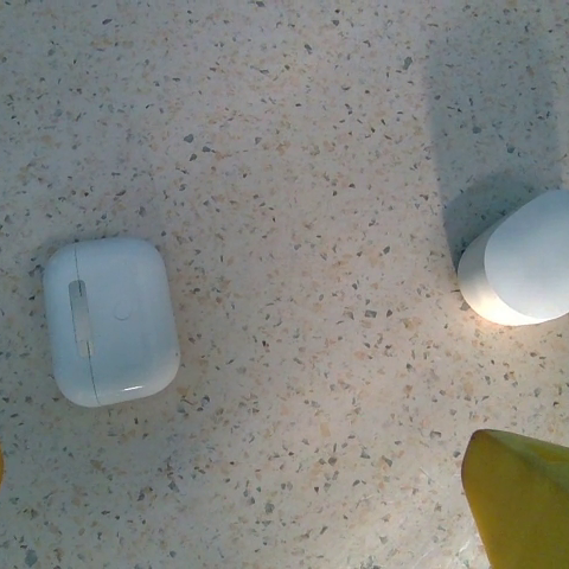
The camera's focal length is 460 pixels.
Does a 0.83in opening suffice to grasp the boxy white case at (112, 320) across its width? no
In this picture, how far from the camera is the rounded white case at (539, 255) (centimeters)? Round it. 17cm
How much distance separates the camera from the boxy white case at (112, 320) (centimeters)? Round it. 16cm
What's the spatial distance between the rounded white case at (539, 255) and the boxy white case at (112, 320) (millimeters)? 156mm
